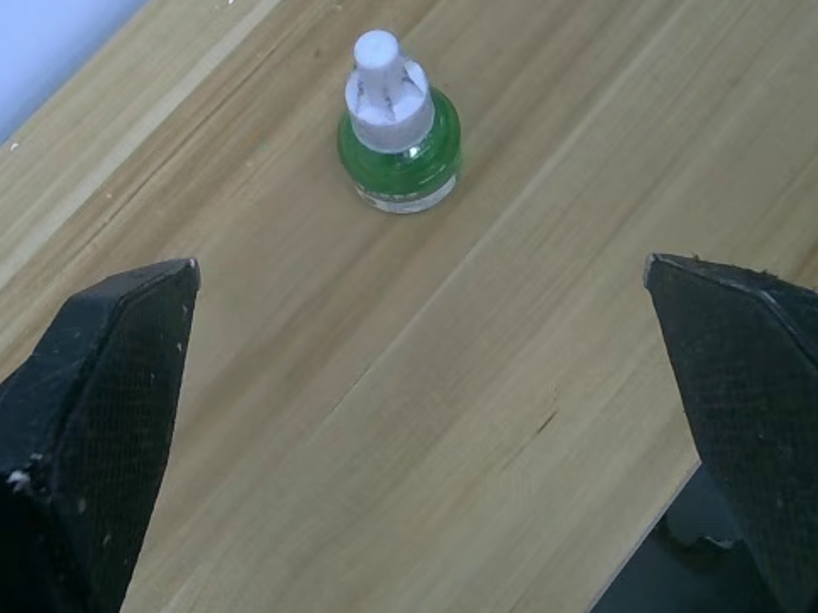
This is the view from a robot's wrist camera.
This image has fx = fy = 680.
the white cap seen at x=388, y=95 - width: 0.03 m
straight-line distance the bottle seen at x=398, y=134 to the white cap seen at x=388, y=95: 0.02 m
